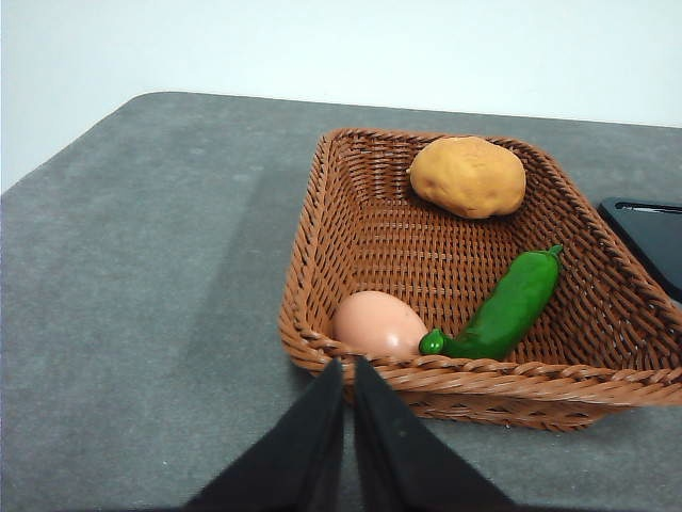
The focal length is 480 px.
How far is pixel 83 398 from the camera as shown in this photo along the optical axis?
0.816 ft

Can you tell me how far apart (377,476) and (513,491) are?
169 mm

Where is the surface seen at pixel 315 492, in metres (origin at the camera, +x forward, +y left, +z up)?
(0.082, 0.006, -0.040)

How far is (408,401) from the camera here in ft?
0.77

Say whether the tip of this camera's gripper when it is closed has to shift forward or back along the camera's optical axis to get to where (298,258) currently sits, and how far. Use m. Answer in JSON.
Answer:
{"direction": "forward", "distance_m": 0.141}

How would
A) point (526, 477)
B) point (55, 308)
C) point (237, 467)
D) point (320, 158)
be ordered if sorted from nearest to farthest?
point (237, 467), point (526, 477), point (55, 308), point (320, 158)

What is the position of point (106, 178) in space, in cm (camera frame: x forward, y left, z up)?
(45.3, 22.6, 7.3)

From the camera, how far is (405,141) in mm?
429

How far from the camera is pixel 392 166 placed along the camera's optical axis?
0.43m

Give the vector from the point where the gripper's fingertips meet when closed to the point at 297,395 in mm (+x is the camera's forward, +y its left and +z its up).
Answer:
(137, 29, -45)

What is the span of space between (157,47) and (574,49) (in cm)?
57.7

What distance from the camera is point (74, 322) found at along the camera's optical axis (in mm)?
294

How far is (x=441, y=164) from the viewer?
0.38 metres

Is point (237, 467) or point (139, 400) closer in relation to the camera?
point (237, 467)

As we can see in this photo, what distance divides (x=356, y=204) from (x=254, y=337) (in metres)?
0.17

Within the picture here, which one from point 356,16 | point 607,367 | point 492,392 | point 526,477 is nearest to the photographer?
point 492,392

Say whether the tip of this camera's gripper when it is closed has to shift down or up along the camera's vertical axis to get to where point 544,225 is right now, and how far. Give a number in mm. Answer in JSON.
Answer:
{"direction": "up", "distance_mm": 53}

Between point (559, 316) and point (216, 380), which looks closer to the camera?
point (216, 380)

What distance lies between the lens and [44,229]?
374 mm

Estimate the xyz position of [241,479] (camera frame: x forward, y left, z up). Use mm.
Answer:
(73, 16, -33)

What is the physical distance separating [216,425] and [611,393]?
181 mm

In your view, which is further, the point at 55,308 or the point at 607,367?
the point at 55,308

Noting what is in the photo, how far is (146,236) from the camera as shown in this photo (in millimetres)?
378

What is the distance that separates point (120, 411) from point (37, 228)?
20.7 cm

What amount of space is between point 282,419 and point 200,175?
1.382 feet

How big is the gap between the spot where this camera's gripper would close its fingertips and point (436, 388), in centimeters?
8.9

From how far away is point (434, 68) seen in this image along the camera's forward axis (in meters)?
0.69
